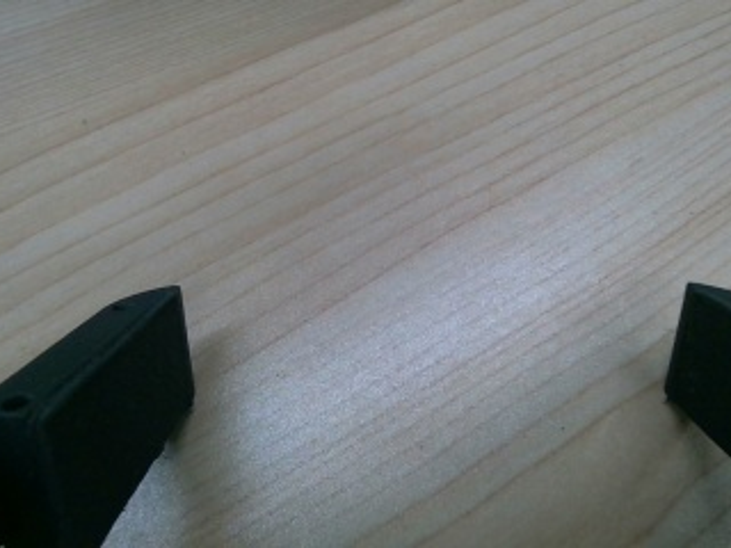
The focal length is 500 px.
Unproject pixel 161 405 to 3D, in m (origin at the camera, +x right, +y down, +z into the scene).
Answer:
(-0.028, 0.018, 0.068)

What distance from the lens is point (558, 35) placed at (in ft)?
0.444

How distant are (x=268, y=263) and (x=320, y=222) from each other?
15 mm

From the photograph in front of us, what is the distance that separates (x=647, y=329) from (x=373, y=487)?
0.196 feet

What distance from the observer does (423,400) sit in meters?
0.089

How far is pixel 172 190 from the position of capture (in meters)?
0.111

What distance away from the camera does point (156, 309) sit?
6.7 centimetres

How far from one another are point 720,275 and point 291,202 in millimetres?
91

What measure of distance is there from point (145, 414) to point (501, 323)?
0.064 m

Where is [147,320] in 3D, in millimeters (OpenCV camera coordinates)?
(-29, 6, 65)

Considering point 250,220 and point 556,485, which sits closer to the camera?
point 556,485

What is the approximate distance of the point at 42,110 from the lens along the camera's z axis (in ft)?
0.406

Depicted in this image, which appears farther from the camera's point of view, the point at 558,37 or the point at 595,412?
the point at 558,37

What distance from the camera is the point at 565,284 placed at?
0.099 meters

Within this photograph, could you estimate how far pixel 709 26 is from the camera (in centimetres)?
13.6

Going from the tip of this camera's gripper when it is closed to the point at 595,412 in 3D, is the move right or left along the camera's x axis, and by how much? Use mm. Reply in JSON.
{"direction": "right", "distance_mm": 29}

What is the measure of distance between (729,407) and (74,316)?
0.113 m

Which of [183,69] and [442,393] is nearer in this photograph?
[442,393]

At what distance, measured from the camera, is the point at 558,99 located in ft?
0.405

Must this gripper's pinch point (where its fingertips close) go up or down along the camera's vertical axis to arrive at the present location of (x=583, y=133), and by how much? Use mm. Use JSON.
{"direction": "up", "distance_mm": 41}

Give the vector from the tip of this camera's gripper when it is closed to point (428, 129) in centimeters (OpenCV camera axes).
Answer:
(0.3, -4.2, 0.7)

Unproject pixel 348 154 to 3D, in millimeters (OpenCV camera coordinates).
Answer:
(-4, -28, 115)

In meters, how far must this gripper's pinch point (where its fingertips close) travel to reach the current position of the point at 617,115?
0.068

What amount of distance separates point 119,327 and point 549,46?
0.128m

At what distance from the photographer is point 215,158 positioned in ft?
0.373
